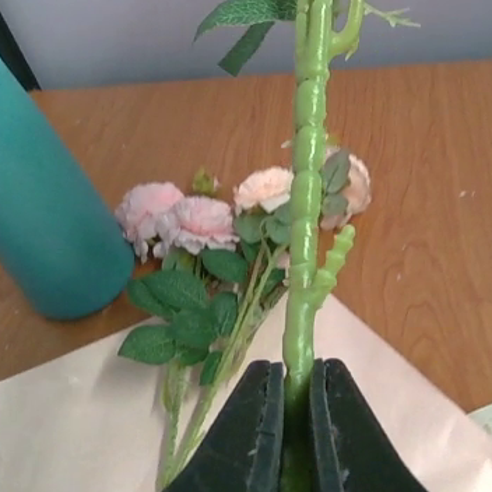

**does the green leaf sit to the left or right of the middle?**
Left.

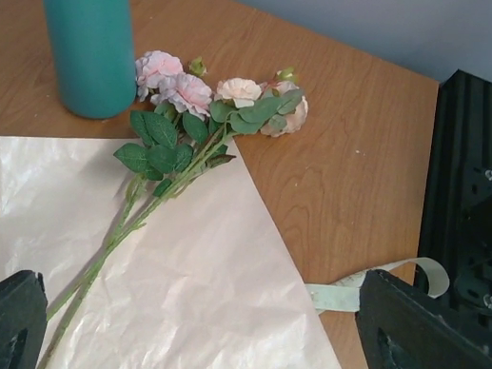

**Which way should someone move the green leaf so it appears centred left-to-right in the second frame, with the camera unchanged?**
Right.

